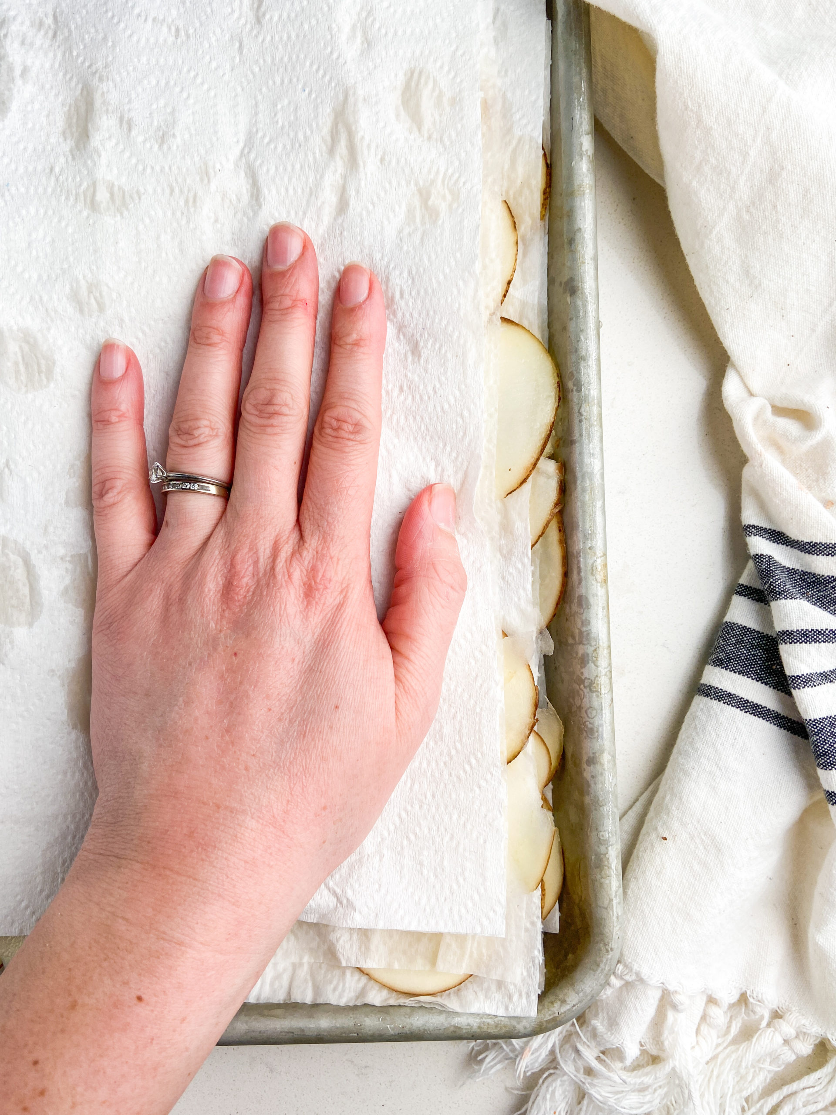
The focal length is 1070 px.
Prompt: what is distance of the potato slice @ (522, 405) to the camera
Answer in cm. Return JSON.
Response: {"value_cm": 29.8}

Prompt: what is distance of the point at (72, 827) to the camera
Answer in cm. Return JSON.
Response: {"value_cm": 28.3}

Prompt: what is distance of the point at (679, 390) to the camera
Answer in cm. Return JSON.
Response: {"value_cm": 35.8}

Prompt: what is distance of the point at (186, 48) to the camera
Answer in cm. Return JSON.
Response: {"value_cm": 28.6}

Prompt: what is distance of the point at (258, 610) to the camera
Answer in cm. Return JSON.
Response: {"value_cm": 26.4}

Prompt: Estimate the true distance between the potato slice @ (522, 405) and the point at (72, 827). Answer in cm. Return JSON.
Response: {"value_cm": 16.7}

